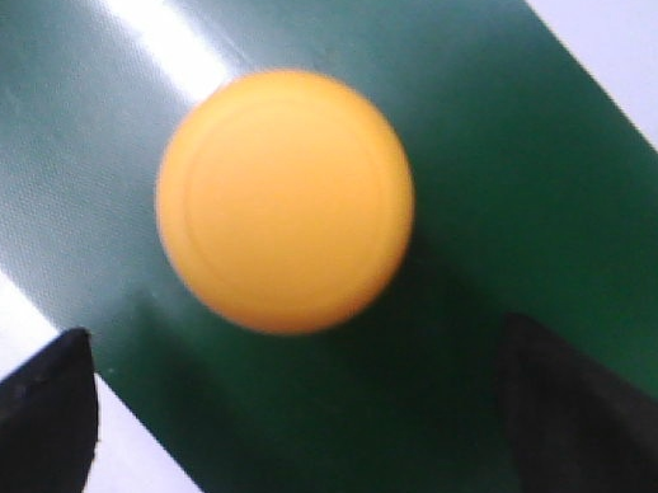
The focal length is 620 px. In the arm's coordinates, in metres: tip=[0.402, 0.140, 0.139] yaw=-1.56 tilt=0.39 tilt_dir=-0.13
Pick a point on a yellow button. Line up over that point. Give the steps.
Yellow button: pixel (285, 188)
Spot straight below the gripper: (294, 325)
Offset right in the image ≈ -0.004 m
Offset up in the image ≈ 0.034 m
Image right, in the arm's axes = (cos(yaw), sin(yaw)) = (cos(-1.56), sin(-1.56)) = (0.011, -1.000)
Image up, in the arm's axes = (-sin(yaw), cos(yaw)) = (1.000, 0.011)
Move = offset right × image right + offset up × image up = -0.004 × (0.011, -1.000) + 0.034 × (1.000, 0.011) = (0.034, 0.004) m
New position = tip + move = (0.402, 0.140) + (0.034, 0.004) = (0.436, 0.144) m
Length of the move = √(0.034² + 0.004²) = 0.034 m
Lined up before moving (within 0.02 m)? 0.034 ≥ 0.02, so no
